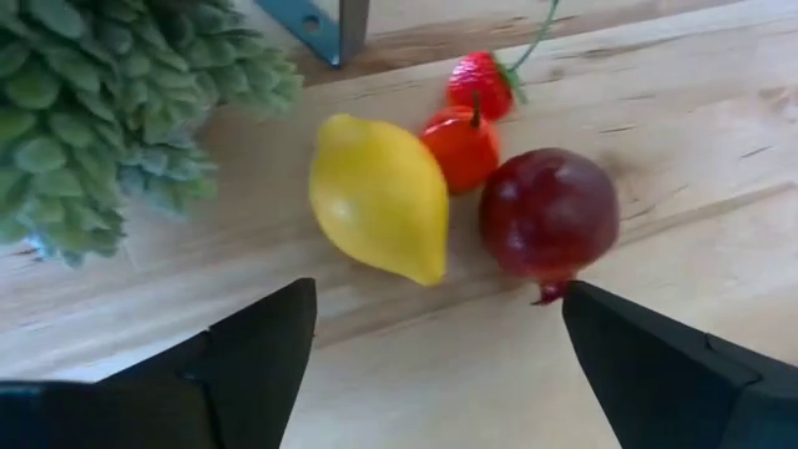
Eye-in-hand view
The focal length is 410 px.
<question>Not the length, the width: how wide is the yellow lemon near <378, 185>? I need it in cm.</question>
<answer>5</answer>
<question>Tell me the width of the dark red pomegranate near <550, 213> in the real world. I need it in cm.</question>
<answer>5</answer>
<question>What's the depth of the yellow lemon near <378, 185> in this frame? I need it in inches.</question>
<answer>5</answer>
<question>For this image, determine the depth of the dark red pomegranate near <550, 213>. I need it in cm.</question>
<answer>13</answer>
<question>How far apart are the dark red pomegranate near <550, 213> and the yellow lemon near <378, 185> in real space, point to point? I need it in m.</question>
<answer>0.06</answer>
